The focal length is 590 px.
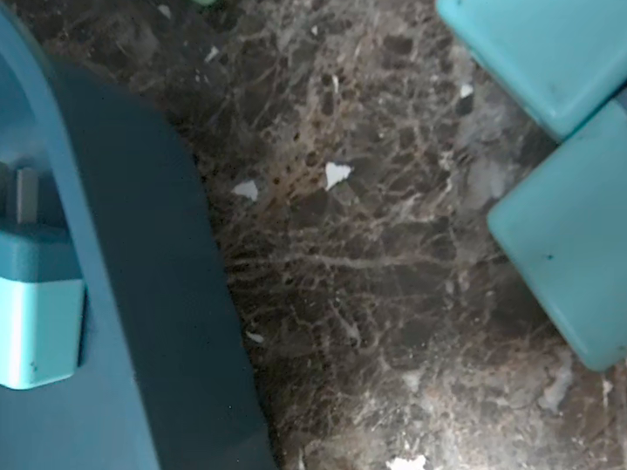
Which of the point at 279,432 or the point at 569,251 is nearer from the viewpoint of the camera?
the point at 569,251

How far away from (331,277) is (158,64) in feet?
0.27

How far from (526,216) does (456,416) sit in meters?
0.06

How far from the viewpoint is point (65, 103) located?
0.393 feet

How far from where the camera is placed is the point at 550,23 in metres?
0.12

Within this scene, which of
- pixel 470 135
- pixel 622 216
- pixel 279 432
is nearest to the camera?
pixel 622 216

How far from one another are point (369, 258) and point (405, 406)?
1.56 inches

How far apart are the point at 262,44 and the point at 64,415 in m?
0.13

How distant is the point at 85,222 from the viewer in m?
0.12

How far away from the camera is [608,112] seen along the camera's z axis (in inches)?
4.61

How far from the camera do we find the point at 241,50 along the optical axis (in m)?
0.18

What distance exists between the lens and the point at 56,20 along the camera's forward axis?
0.681 feet

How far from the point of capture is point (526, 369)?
14.5 cm

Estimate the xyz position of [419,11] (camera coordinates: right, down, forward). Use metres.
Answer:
(0.027, -0.051, 0.159)

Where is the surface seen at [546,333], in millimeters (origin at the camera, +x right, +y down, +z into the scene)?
(59, 23, 143)

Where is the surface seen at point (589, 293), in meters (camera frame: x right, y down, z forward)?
(0.056, 0.011, 0.116)

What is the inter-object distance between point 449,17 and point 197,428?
0.10 metres

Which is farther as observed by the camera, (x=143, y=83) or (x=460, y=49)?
(x=143, y=83)

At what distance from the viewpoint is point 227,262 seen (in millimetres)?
181

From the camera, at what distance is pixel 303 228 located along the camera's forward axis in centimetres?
17.1

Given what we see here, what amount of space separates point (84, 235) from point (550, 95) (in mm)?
94

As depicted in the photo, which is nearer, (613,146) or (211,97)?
(613,146)

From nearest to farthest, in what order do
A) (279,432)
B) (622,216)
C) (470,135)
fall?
(622,216), (470,135), (279,432)
